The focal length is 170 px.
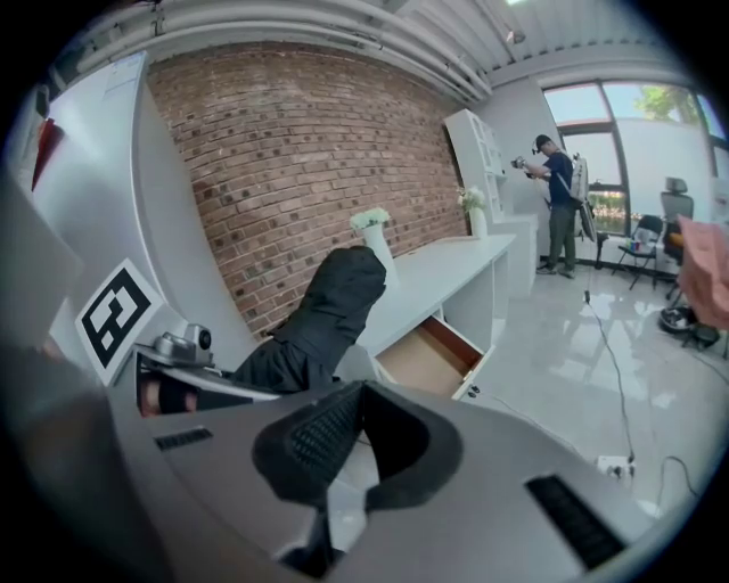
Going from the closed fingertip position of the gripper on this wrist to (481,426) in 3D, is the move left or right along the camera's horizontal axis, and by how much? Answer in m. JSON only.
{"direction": "right", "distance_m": 0.048}

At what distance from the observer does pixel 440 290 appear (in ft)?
1.682

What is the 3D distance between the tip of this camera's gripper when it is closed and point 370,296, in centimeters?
7.0

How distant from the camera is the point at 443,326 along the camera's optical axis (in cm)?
58.8

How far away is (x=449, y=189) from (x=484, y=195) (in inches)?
14.23

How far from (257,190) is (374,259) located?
2.734 ft

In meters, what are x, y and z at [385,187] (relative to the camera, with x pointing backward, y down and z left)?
(-1.032, -0.706, -0.131)

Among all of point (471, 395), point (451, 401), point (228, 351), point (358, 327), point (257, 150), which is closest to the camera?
point (451, 401)

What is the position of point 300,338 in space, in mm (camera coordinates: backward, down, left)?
(-116, 32, 47)

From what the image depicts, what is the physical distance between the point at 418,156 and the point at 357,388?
64.89 inches

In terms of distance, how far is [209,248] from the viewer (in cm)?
52.8

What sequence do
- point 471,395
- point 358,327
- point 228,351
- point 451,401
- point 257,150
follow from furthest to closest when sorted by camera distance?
point 257,150 → point 471,395 → point 228,351 → point 358,327 → point 451,401

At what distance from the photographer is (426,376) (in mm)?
540

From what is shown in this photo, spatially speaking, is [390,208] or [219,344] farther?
[390,208]

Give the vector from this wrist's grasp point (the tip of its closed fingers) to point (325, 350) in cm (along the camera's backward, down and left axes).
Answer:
(-1.6, -1.1, 2.3)

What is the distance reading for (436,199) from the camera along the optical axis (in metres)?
1.334

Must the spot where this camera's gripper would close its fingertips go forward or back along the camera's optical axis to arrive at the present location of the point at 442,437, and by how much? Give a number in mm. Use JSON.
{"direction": "back", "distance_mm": 61}

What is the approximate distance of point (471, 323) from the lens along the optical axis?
106.7 cm

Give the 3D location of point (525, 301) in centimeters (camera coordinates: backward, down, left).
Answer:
(-132.9, 7.4, -156.4)

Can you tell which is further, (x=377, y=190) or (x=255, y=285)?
(x=377, y=190)

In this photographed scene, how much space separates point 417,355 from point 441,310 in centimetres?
18.9

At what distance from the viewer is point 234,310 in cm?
58.3

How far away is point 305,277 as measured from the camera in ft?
2.785

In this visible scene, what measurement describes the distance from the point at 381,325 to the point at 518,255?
5.660ft

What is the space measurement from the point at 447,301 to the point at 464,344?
0.685 metres

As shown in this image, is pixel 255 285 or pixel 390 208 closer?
pixel 255 285

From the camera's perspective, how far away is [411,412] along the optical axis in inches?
2.60
